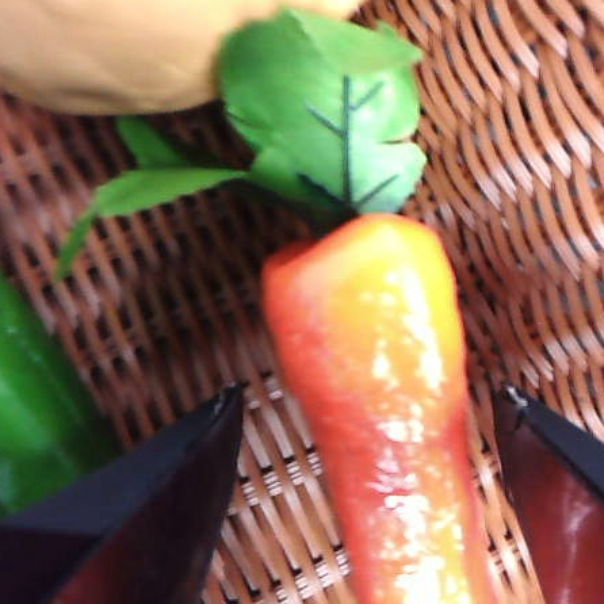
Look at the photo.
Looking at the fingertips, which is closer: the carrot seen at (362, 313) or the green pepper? the carrot
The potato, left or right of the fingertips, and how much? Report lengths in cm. 5.1 cm to the left
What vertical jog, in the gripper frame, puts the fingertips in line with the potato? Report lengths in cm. 7.4 cm up
